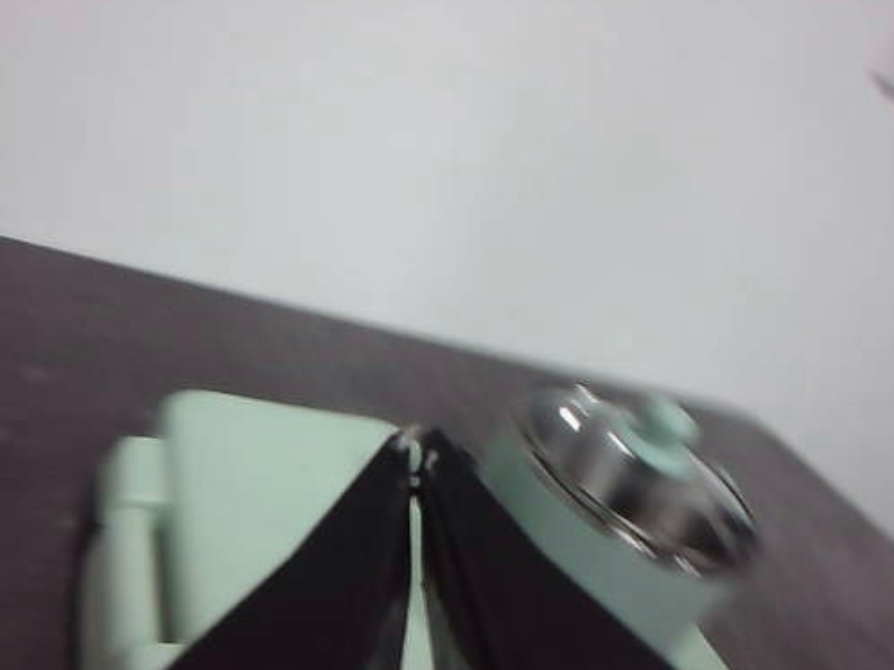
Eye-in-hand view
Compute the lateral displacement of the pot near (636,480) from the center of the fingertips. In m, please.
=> right: 0.132
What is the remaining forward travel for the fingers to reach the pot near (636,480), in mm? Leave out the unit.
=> 310
